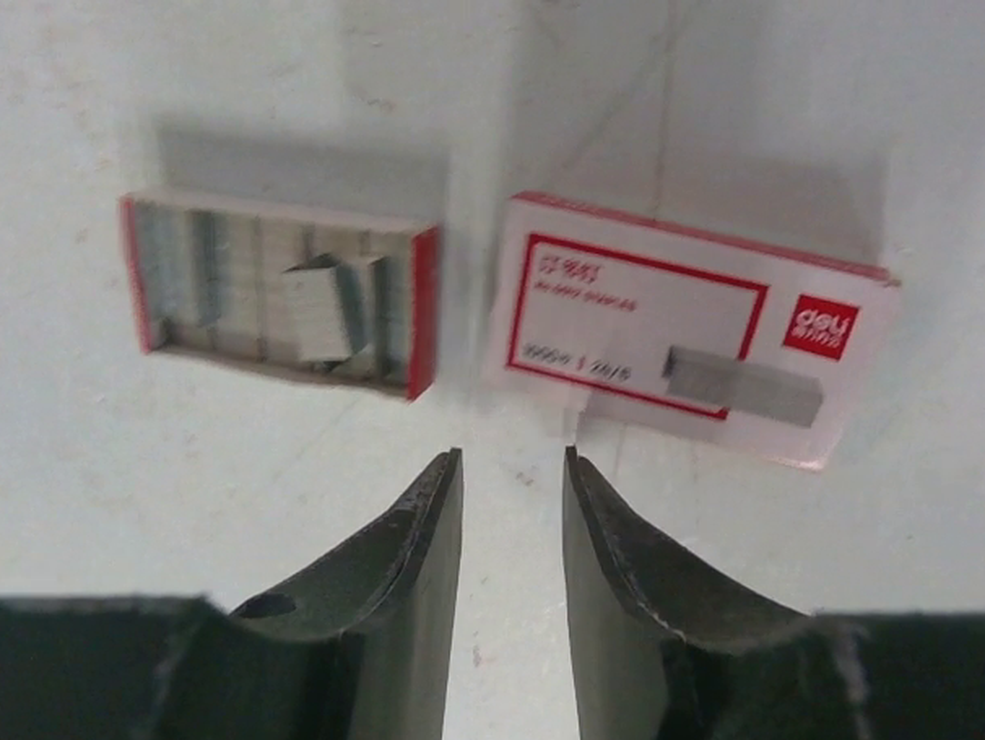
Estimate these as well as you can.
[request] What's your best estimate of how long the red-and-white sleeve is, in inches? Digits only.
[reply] 2.6
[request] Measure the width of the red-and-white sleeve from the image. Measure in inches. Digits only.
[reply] 1.5
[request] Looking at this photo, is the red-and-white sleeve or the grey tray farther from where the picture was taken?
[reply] grey tray
